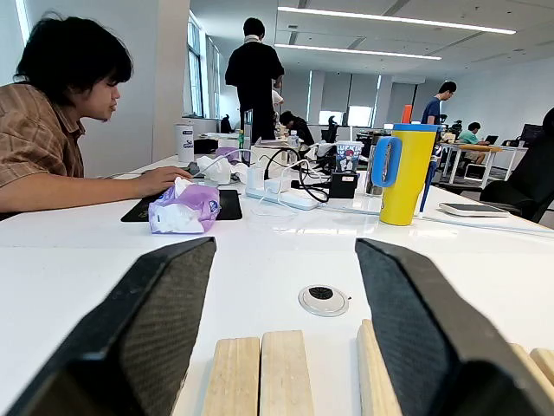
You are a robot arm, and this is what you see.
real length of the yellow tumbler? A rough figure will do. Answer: 21 cm
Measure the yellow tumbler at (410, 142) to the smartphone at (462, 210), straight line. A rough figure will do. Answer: 27 cm
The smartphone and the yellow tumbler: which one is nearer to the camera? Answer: the yellow tumbler
